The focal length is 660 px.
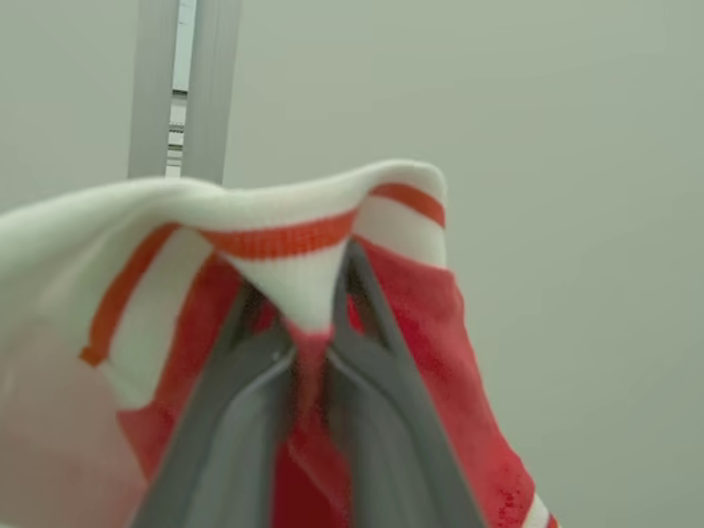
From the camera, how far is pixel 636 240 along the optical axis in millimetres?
817

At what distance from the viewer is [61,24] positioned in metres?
0.474

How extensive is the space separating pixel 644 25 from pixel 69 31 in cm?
61.6

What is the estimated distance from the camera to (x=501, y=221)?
28.06 inches

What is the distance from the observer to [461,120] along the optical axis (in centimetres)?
65.9

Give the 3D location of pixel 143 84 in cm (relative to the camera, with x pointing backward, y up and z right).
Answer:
(-51.3, 14.9, -17.2)

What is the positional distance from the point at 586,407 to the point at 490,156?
0.356 m

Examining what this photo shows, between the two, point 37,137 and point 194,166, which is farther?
point 194,166

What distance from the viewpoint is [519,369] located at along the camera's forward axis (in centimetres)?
77.5

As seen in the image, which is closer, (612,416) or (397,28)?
(397,28)

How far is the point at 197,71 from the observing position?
20.69 inches

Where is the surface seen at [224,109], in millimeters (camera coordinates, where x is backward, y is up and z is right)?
(-544, 133, -110)

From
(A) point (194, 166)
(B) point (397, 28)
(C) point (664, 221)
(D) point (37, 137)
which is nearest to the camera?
(D) point (37, 137)

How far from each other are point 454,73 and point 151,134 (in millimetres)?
304

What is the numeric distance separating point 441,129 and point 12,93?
393 millimetres

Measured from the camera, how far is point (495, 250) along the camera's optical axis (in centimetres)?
71.9

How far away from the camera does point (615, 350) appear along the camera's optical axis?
2.764 ft

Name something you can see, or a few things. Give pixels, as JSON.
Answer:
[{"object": "garment", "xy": [288, 248]}]
